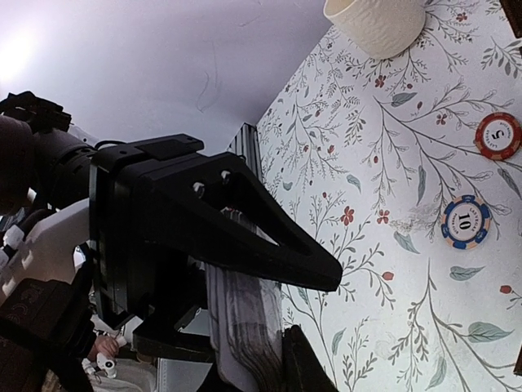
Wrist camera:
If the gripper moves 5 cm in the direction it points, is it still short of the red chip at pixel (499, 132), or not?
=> Yes.
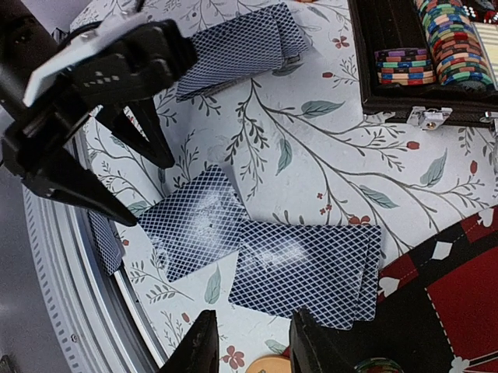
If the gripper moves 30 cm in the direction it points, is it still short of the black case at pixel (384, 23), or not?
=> No.
